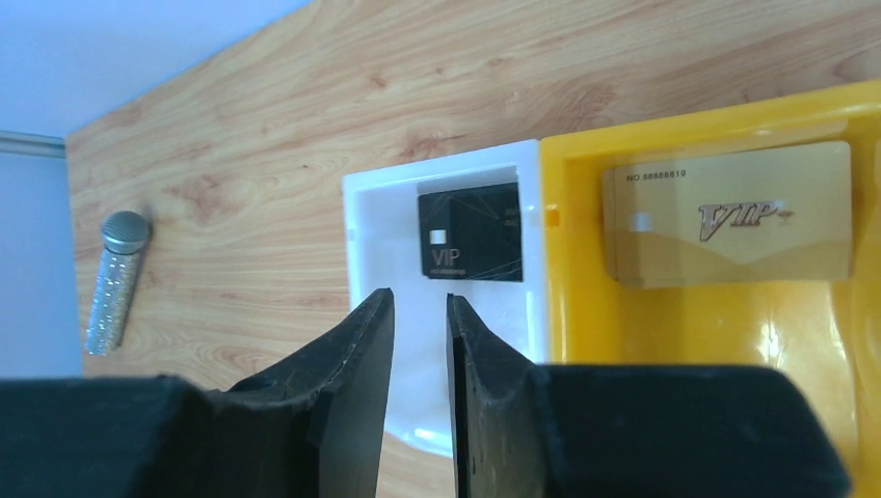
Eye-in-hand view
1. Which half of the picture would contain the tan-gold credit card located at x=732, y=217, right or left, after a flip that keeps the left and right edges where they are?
right
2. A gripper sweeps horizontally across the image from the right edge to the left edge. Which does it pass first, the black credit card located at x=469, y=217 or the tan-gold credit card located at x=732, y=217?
the tan-gold credit card
